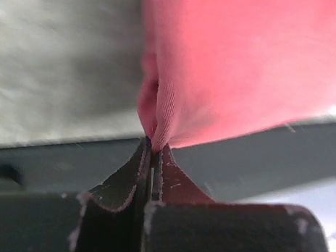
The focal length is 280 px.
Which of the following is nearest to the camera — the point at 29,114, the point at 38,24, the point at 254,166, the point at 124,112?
the point at 38,24

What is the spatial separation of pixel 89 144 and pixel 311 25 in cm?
15.0

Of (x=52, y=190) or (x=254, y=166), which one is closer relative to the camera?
(x=52, y=190)

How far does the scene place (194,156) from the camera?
224mm

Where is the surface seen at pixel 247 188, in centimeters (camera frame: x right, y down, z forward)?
(8.3, 6.4, 29.8)

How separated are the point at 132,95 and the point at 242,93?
71mm

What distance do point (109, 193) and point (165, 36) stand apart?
8.5 cm

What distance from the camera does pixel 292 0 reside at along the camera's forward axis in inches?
5.73

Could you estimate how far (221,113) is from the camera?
0.185 metres

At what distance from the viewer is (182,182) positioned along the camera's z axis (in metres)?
0.089

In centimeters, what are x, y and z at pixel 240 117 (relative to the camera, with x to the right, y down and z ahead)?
(5.0, -0.6, 19.6)

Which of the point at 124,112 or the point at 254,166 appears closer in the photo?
the point at 124,112

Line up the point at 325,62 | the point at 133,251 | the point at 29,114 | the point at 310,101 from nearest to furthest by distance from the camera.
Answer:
1. the point at 133,251
2. the point at 29,114
3. the point at 325,62
4. the point at 310,101

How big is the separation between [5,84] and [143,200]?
9.5 centimetres

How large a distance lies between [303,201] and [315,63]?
0.292m

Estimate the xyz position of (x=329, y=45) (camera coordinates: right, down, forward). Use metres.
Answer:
(0.103, -0.051, 0.178)

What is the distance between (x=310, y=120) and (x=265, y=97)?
9.1 cm

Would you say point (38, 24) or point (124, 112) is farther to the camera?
point (124, 112)

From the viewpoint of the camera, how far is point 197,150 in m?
0.220

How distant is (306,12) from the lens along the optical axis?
0.505ft

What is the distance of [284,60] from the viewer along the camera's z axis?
0.174m

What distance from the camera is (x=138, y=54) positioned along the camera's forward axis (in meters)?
0.143

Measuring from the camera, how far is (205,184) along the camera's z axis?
0.845 ft
